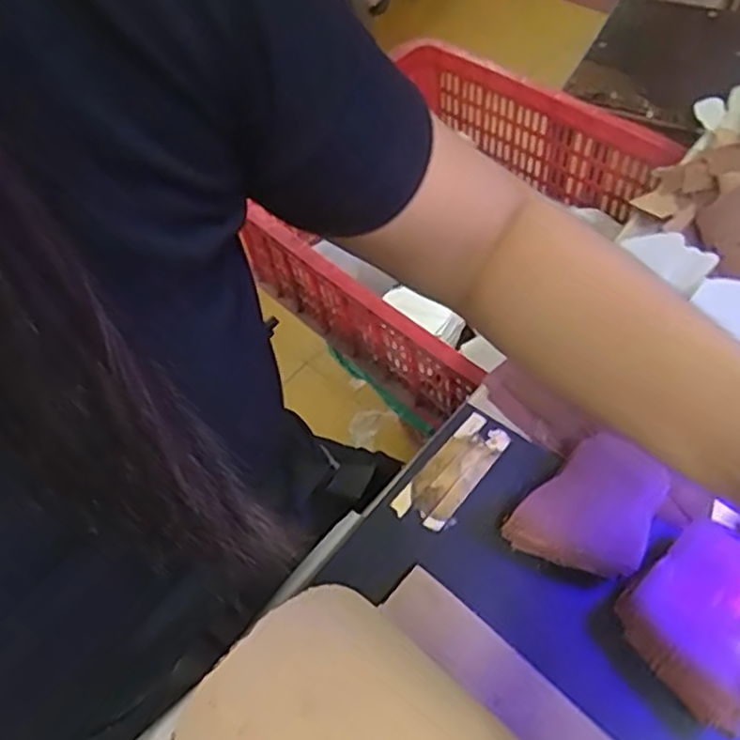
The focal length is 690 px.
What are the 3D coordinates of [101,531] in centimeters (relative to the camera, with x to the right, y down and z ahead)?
(-8.5, 5.1, 22.0)

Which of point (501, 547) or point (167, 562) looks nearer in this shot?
point (167, 562)

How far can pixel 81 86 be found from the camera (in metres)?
0.191

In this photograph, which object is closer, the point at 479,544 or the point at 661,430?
the point at 661,430

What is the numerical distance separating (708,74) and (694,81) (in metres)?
0.024

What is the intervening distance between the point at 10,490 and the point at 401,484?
0.248m

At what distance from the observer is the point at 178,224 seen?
231 millimetres

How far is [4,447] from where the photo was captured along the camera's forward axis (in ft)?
0.654

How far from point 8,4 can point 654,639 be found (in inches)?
14.00

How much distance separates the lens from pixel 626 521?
36.4 cm

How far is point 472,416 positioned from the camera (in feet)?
1.440

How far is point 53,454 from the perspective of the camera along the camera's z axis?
205 mm

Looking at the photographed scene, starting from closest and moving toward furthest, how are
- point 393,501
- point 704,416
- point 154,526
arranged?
point 154,526 → point 704,416 → point 393,501

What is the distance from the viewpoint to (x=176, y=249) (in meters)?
0.232

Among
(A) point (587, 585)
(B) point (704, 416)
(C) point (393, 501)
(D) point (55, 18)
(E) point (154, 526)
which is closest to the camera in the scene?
(D) point (55, 18)

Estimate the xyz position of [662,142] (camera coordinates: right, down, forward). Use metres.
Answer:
(0.360, -0.280, 0.854)

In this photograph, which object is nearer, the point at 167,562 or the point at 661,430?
the point at 167,562

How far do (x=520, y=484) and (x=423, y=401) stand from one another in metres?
0.457

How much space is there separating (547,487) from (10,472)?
0.891 feet

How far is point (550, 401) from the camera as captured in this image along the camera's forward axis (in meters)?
0.451

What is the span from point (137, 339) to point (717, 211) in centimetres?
46.0

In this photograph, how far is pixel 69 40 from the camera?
185 millimetres

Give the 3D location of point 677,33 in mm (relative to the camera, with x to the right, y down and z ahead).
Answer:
(473, -518, 1066)
